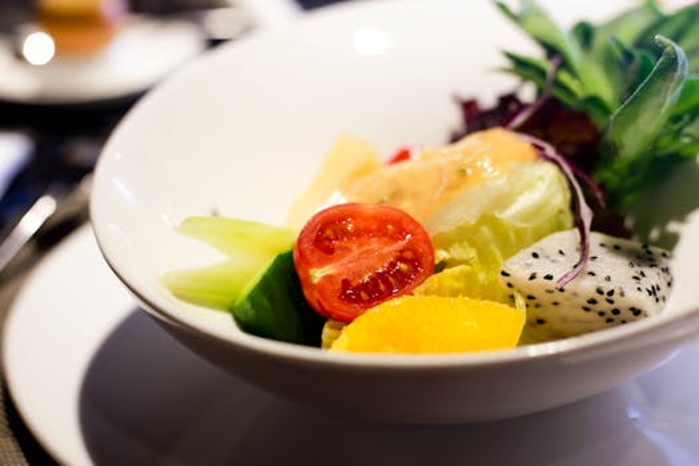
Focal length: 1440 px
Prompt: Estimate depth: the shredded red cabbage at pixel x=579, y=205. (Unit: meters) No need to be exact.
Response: about 0.33 meters

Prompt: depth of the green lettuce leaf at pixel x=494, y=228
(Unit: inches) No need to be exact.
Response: about 12 inches

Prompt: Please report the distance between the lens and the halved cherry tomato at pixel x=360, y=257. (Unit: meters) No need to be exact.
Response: about 0.30 meters

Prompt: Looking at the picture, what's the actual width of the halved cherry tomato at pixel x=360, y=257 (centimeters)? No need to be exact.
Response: about 3 centimeters

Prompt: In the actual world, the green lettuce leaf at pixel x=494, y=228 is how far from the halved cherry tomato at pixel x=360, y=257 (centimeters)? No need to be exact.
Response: about 3 centimeters

